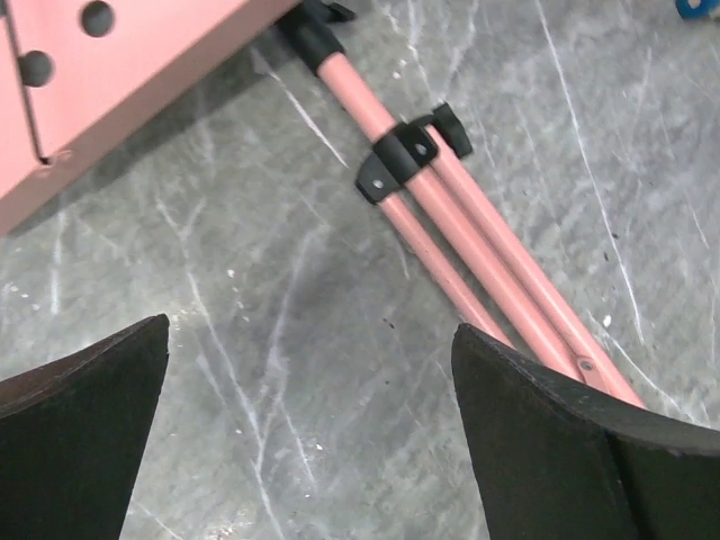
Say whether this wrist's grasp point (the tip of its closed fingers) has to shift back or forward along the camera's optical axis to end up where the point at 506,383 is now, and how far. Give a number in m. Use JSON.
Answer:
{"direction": "back", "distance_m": 0.044}

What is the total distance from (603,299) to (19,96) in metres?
0.388

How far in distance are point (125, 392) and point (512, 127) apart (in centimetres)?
31.6

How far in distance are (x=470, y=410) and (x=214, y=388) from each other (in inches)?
7.73

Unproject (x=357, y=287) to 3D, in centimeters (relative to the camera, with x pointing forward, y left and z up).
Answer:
(31.2, 0.2, -1.1)

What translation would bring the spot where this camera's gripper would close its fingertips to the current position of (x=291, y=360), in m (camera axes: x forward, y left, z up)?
(0.149, 0.027, -0.037)

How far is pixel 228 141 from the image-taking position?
301 millimetres

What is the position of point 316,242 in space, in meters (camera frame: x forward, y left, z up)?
(0.308, 0.028, 0.017)

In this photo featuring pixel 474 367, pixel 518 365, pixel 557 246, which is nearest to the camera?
pixel 518 365

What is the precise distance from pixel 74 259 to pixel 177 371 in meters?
0.089

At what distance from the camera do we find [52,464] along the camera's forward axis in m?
0.083

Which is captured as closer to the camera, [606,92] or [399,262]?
[399,262]

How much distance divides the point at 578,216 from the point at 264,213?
223 mm

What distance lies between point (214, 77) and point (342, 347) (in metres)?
0.189

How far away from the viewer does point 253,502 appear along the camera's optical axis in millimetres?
284

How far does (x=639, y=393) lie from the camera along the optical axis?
355mm

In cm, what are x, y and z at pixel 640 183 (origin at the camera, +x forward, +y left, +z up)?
(37.3, -20.8, 6.4)

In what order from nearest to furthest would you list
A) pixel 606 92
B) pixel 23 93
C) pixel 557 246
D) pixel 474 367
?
pixel 474 367, pixel 23 93, pixel 557 246, pixel 606 92

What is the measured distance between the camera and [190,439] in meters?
0.279

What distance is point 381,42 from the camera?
33.3 cm

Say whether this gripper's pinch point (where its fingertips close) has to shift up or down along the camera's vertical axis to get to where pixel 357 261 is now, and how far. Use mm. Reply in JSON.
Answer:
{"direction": "up", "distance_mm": 24}

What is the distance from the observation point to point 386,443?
12.10 inches

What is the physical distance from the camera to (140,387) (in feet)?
0.403

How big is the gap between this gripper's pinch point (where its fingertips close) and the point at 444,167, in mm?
165

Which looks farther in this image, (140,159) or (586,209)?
(586,209)

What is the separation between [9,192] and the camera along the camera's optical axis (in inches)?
9.40

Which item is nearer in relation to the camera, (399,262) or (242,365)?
(242,365)
